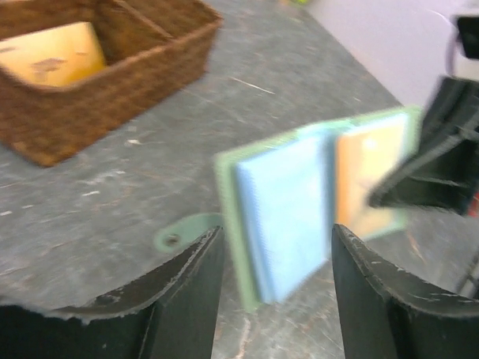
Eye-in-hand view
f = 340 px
<question>For the next grasp on the tan credit card @ x=51, y=57, shift left or shift right?</question>
<answer>Left</answer>
<question>How far left/right must the TCP travel to sit in line with the tan-orange credit card @ x=368, y=148? I need it in m.</question>
<answer>0.060 metres right</answer>
<question>Given the gripper's current pointing direction, how far ahead of the fingertips is the tan-orange credit card @ x=368, y=148? I need it in m.</question>
<answer>Approx. 0.086 metres</answer>
<question>Along the approach axis only, how far from the fingertips to the tan credit card @ x=51, y=57? I need it in m.</question>
<answer>Approx. 0.211 metres</answer>
